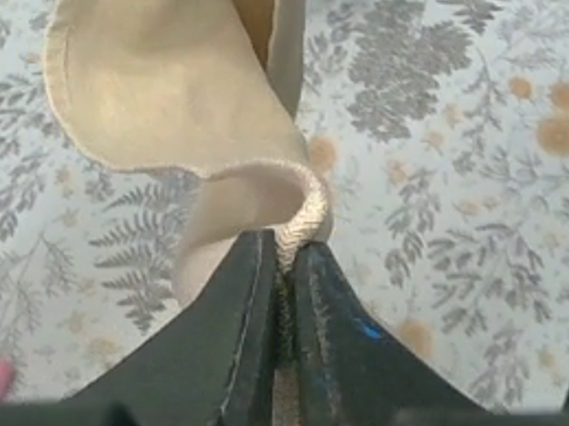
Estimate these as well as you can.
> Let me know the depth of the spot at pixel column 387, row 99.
28.8 inches
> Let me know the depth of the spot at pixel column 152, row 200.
27.4 inches
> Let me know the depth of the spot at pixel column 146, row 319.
25.7 inches
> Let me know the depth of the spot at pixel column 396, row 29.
30.2 inches
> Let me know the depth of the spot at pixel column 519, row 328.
25.2 inches
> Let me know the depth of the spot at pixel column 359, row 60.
29.6 inches
